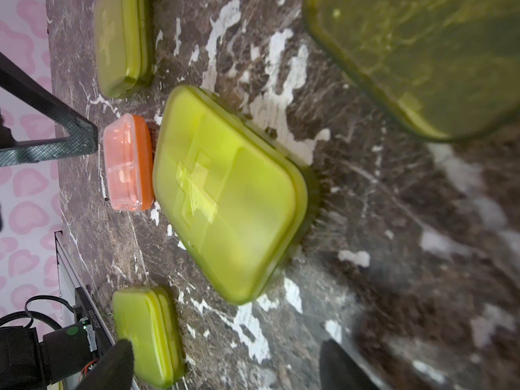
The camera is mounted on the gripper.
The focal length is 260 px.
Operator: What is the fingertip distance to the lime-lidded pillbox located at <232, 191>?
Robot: 5.8 centimetres
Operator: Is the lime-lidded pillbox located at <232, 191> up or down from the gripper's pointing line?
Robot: up
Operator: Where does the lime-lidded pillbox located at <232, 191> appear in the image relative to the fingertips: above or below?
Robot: above
